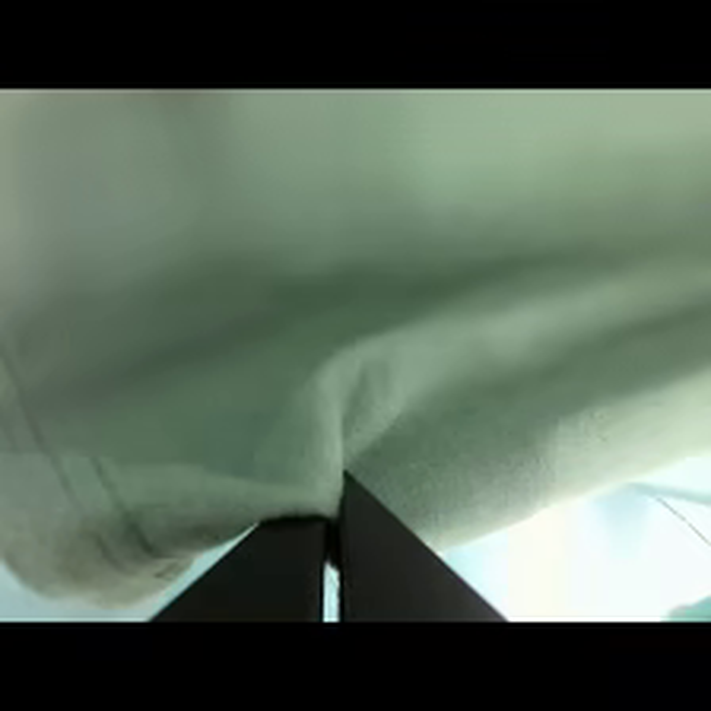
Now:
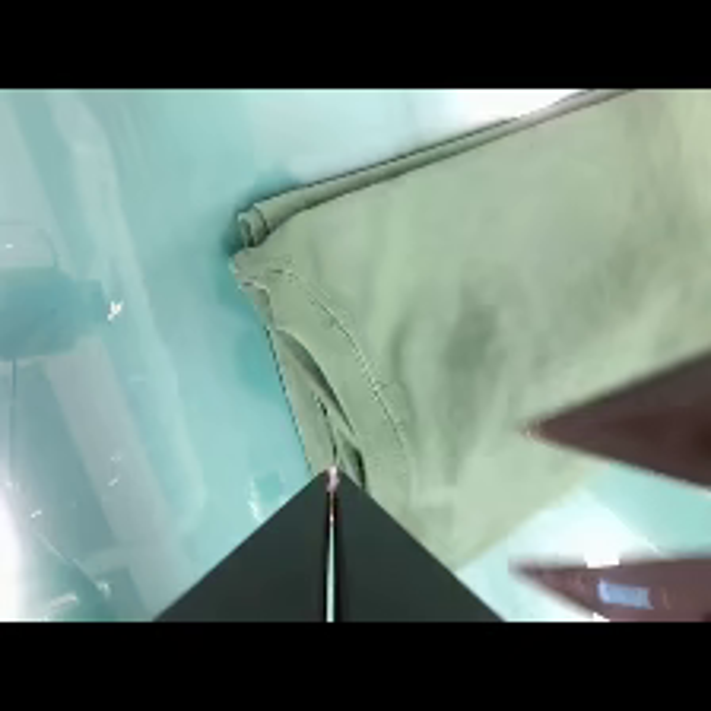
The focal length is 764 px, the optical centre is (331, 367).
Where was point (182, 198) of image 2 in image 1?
out of view
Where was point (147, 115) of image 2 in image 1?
out of view
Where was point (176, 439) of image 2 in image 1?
out of view
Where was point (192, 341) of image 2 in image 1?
out of view
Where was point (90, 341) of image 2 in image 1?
out of view
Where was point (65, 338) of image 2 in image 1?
out of view
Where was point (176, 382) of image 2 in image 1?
out of view
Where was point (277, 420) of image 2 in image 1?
out of view
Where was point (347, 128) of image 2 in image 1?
out of view
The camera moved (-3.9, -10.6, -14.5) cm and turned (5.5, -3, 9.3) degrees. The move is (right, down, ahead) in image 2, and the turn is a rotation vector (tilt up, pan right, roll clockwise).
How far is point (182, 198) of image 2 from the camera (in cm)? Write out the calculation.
In image 1: out of view, so can't triangulate
Depth by eye ≈ 32.1 cm
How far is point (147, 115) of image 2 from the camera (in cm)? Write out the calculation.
In image 1: out of view, so can't triangulate
Depth by eye ≈ 30.8 cm
